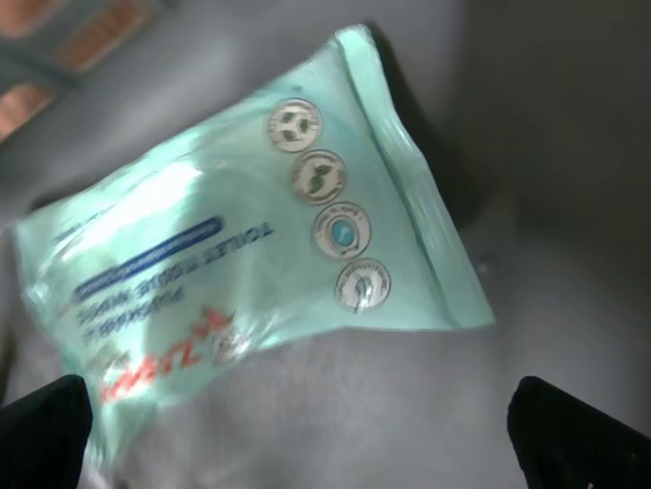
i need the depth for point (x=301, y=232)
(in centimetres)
11.8cm

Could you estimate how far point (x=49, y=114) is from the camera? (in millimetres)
132mm

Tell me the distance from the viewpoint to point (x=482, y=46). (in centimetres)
13.1cm

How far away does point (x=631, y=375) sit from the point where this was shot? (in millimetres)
143mm

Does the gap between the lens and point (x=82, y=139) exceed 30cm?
nope

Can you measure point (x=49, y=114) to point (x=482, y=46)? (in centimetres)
13.3cm

